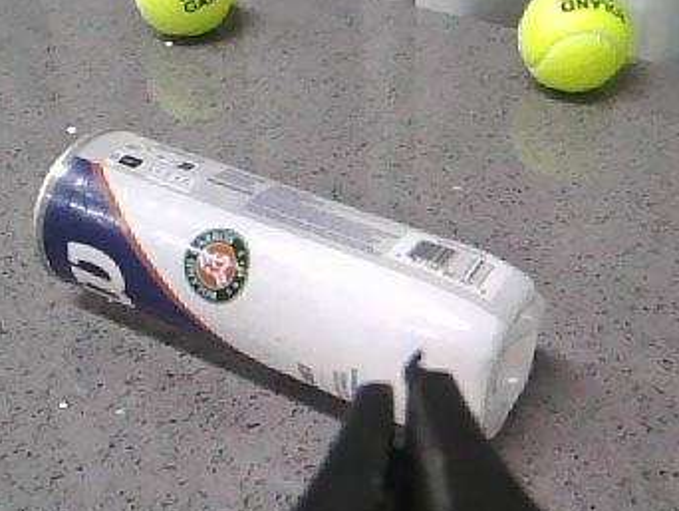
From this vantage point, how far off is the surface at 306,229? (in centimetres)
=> 38.2
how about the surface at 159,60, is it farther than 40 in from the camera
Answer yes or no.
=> no
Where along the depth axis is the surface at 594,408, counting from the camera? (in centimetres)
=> 40.5
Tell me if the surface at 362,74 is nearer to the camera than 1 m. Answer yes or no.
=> yes
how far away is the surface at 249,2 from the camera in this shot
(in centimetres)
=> 72.5
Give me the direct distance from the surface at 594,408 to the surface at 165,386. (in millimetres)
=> 179
